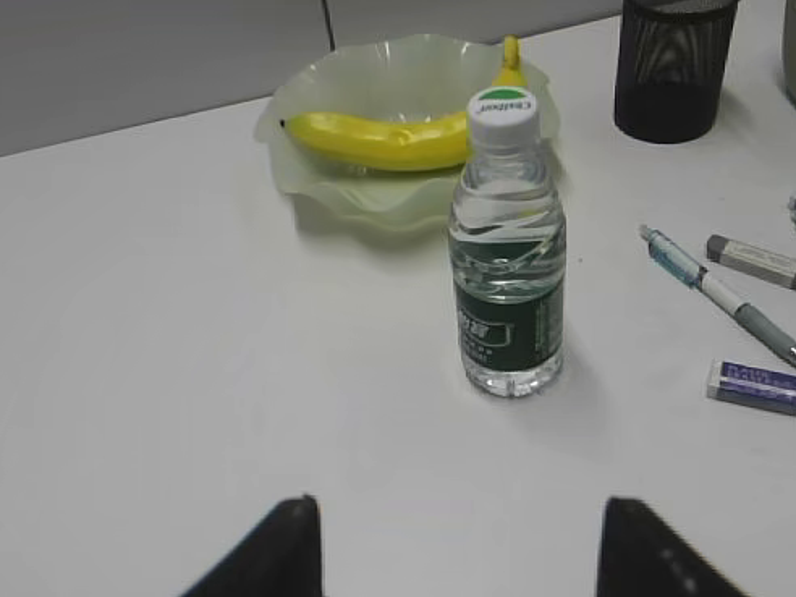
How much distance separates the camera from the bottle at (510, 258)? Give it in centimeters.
That's 35.8 cm.
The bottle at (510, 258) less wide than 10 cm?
Yes.
